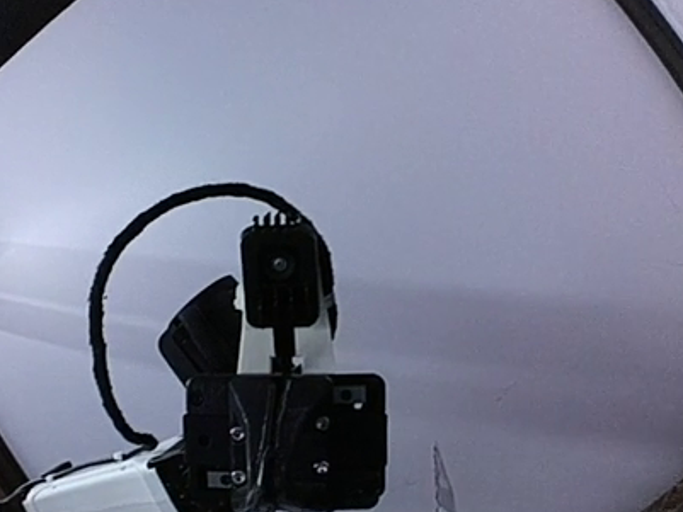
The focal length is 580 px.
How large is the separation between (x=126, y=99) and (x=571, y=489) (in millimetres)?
721

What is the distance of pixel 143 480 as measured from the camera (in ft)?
1.24

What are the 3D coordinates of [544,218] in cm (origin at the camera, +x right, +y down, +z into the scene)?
(23.2, -4.3, 64.2)

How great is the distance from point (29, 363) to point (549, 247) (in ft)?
2.15

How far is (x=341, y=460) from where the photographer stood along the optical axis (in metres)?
0.28

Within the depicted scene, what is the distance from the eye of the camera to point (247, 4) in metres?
0.66

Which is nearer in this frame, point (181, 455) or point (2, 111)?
point (181, 455)

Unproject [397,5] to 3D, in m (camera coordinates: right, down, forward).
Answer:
(0.071, -0.298, 0.653)

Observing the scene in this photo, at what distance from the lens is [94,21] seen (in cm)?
67.3

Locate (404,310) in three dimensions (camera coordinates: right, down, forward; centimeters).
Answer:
(7.0, 6.0, 64.8)

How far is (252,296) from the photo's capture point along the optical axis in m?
0.28

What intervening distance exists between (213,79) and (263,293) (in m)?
0.46

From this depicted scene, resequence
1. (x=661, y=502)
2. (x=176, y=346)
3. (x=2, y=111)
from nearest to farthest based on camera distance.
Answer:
(x=176, y=346), (x=661, y=502), (x=2, y=111)

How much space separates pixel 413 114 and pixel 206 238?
0.28 m

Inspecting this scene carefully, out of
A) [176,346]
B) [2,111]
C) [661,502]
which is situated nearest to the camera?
[176,346]

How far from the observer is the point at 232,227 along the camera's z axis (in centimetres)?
65.6

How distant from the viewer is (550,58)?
2.113 ft

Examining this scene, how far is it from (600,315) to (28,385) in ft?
2.35

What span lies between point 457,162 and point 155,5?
0.42 metres

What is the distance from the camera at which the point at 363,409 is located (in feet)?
0.94

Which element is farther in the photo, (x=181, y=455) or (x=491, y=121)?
(x=491, y=121)

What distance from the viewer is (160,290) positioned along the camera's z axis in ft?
2.17
